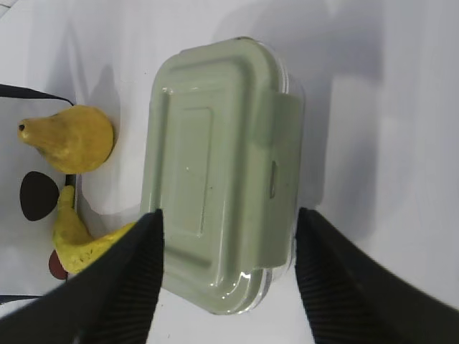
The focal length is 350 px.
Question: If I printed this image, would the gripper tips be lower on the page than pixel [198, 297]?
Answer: No.

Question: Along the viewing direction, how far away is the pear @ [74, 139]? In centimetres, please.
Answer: 33.3 centimetres.

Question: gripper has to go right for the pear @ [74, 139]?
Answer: No.

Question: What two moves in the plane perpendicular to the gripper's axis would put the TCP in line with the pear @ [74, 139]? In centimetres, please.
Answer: 14.0 centimetres to the left and 4.8 centimetres down.

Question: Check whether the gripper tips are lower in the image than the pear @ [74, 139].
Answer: Yes.

